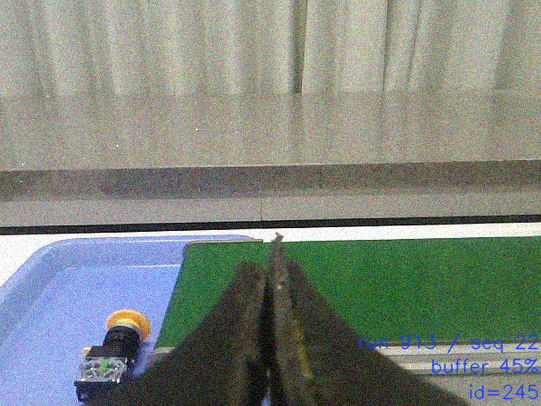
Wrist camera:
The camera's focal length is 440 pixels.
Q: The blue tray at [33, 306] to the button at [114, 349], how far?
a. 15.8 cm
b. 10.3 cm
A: a
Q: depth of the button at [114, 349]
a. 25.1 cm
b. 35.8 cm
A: b
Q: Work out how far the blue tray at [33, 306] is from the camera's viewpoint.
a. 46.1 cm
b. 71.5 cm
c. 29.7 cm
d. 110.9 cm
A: a
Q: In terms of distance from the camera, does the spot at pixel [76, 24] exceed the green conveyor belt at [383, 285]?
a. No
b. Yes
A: b
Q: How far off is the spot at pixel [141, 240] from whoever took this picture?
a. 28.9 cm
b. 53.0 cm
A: b
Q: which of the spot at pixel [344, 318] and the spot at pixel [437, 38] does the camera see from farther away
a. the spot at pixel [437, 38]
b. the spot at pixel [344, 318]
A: a
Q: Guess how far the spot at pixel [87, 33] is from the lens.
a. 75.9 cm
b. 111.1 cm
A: b
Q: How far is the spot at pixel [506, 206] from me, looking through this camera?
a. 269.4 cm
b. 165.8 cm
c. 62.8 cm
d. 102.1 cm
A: c
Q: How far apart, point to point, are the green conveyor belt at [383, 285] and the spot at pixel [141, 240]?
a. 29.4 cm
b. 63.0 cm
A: a
